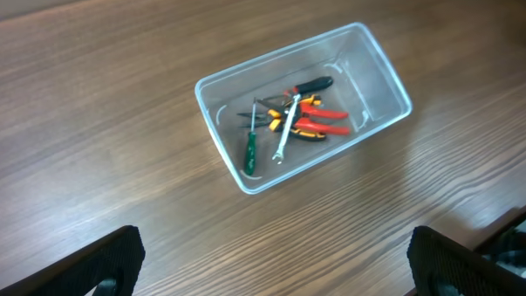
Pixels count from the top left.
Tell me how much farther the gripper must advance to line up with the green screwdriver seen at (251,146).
About 35.5 cm
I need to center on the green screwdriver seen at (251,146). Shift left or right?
Left
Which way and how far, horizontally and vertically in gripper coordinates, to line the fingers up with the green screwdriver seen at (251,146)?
4.5 cm to the left and 14.9 cm down
